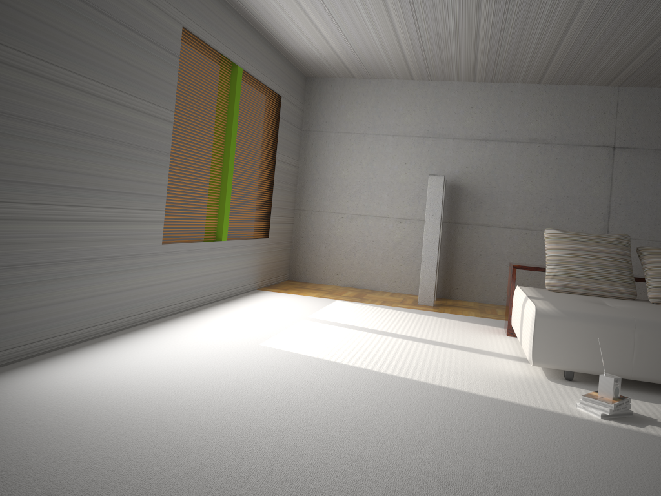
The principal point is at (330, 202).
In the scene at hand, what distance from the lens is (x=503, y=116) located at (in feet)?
26.6

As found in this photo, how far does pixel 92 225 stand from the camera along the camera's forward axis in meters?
4.04

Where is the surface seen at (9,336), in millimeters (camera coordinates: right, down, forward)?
(-1897, 794, 3371)

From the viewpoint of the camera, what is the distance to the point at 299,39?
694 centimetres

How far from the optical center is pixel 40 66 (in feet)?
11.3

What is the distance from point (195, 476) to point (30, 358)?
6.26ft

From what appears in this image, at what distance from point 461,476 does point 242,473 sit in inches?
36.2

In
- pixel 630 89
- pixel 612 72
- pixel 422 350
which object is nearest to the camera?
pixel 422 350

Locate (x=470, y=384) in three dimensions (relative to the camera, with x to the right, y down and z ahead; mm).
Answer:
(945, 1226, 3841)

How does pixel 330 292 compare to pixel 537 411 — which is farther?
pixel 330 292

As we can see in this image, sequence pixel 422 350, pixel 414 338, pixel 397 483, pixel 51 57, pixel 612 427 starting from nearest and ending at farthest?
pixel 397 483 < pixel 612 427 < pixel 51 57 < pixel 422 350 < pixel 414 338

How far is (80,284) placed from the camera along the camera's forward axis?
3.97 m

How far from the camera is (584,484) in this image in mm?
2444

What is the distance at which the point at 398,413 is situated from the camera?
3.14 metres

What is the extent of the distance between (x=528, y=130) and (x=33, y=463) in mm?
7317

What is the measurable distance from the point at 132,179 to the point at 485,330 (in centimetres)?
379

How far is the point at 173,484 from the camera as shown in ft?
6.99

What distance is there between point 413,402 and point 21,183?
264 centimetres

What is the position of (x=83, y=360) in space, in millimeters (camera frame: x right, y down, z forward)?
(-1565, 999, 3617)

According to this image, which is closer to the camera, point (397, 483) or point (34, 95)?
point (397, 483)

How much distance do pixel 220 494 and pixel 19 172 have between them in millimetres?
2268

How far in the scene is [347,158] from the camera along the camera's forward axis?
862 centimetres

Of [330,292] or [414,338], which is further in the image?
[330,292]
